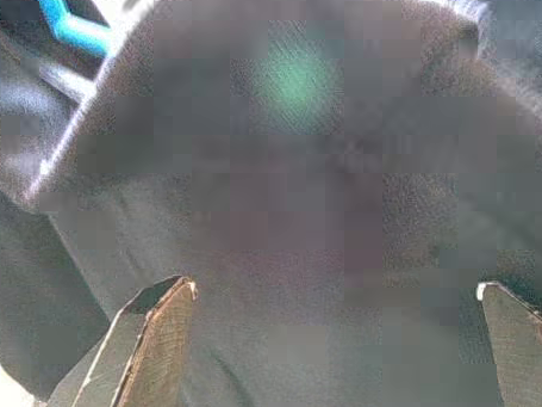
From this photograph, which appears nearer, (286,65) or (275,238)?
(286,65)

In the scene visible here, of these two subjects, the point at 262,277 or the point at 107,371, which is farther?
the point at 262,277

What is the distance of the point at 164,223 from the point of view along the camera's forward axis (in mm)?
146

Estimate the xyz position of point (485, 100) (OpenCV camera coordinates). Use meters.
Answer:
(0.034, -0.016, 0.076)

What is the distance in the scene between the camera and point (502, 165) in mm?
84

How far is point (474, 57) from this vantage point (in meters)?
0.072

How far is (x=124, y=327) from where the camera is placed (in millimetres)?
82

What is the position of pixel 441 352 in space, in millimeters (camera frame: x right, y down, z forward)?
(41, 36, 114)

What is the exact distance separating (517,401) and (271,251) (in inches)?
2.67

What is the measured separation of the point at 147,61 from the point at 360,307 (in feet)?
0.252

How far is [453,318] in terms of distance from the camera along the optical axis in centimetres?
10.9

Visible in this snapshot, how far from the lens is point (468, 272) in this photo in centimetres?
10.4

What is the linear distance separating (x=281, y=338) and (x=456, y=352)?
2.16 inches

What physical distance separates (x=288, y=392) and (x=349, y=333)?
4.6cm

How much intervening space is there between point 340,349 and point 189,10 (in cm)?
9.7

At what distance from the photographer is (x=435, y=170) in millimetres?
92

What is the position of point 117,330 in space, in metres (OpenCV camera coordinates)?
(-0.025, 0.021, 0.082)

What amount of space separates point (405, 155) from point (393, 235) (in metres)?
0.021

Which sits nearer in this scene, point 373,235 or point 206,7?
point 206,7

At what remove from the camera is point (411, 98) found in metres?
0.080

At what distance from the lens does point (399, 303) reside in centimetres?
11.6
